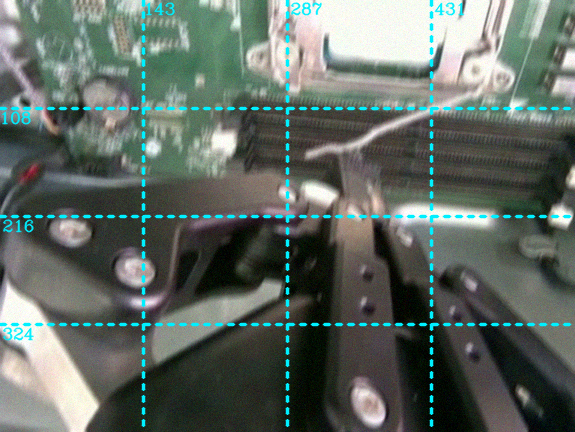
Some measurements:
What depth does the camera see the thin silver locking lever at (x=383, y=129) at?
18.7 cm
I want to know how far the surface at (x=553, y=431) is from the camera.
8.6 cm
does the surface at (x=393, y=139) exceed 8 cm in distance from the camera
yes
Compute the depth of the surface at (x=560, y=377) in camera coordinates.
9.2 cm
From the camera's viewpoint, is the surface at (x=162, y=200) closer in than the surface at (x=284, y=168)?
yes
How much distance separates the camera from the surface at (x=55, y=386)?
7.1 cm
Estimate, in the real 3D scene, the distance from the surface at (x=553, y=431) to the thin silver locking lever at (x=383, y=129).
12.8 cm
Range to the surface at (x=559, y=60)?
15.4 cm
